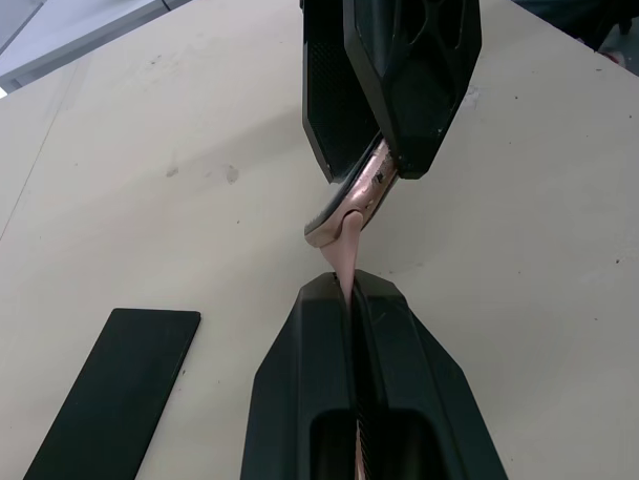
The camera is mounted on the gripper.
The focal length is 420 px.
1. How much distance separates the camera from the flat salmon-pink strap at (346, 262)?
0.088m
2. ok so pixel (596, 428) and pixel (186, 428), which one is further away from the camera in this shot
pixel (186, 428)
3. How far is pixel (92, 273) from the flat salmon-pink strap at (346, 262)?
0.207m
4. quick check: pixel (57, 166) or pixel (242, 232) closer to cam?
pixel (242, 232)
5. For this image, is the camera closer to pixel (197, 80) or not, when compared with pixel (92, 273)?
no
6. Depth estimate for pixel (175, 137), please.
0.312m
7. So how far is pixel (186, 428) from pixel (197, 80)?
0.303m
